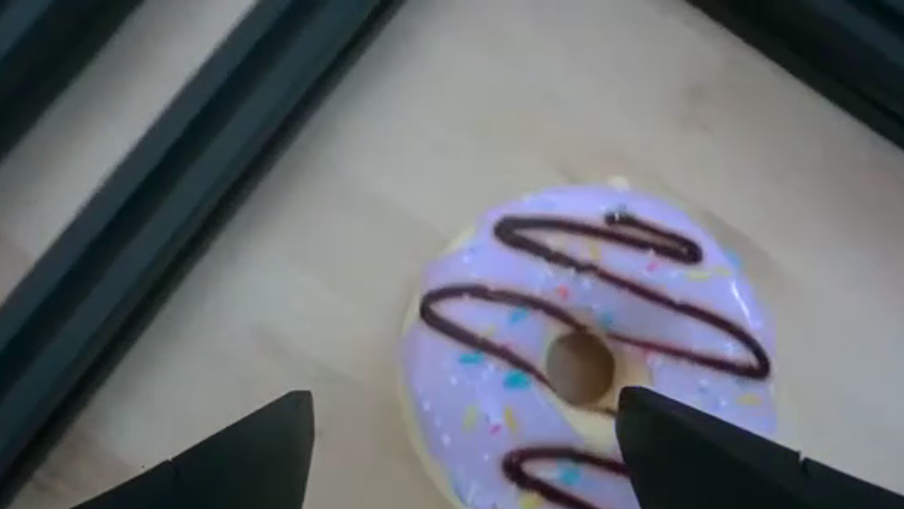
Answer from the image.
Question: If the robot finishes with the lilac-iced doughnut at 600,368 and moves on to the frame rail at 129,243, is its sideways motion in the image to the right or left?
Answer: left

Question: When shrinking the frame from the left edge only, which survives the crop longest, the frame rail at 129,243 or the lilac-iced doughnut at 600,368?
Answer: the lilac-iced doughnut

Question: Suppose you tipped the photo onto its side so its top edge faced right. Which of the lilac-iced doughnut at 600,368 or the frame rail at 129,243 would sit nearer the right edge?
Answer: the frame rail

